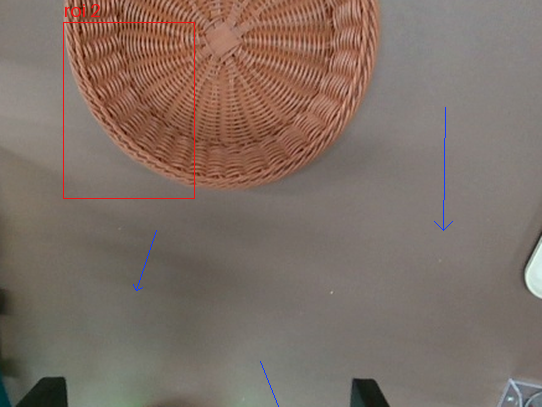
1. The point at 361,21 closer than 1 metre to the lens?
Yes.
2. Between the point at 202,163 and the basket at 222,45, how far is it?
0.122 metres.
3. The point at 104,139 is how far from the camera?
0.555 metres.
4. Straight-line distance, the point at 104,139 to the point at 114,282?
0.192 metres.
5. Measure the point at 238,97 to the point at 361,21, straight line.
0.143 metres.
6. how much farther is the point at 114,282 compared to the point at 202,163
0.108 metres.
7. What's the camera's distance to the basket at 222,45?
0.498 metres.
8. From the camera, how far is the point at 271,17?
0.489 metres.
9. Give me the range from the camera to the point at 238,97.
0.514 metres.
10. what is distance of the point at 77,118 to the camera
0.548 metres.
